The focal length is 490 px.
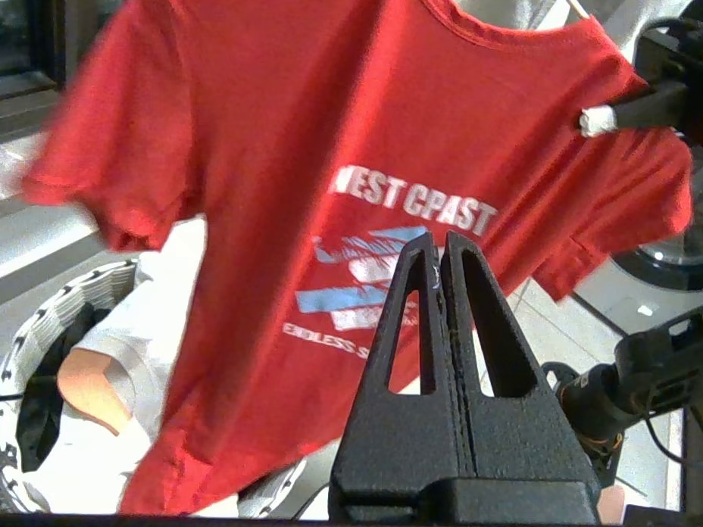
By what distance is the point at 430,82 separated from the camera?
32.7cm

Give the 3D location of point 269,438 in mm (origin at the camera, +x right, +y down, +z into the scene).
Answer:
(-81, 176, 502)

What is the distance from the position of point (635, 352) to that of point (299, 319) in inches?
15.91

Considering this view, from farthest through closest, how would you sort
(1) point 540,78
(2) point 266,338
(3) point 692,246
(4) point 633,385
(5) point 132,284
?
(3) point 692,246
(5) point 132,284
(4) point 633,385
(2) point 266,338
(1) point 540,78

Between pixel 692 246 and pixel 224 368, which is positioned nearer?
pixel 224 368

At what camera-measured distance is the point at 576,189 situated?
35.0cm

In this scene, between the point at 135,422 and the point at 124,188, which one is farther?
the point at 135,422

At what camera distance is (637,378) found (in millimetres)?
544

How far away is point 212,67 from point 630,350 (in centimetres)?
53.3

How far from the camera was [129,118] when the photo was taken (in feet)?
1.183

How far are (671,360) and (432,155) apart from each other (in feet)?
1.268

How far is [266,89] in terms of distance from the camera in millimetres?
343

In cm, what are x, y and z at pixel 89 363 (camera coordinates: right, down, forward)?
(-30.8, 11.9, 60.7)

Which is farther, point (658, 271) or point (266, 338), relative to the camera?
point (658, 271)

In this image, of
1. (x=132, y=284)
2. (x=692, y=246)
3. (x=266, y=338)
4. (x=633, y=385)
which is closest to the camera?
(x=266, y=338)

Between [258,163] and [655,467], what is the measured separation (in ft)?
4.755

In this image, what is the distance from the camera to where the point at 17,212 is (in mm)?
808

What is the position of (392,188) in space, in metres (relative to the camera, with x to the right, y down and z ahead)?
(0.031, -0.056, 0.365)

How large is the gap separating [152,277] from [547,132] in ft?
1.749

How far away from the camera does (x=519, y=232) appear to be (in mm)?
372

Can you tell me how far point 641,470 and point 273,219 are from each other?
4.458 feet

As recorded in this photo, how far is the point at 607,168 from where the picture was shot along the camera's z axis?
33.6 centimetres

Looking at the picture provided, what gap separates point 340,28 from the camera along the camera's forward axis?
1.039 ft
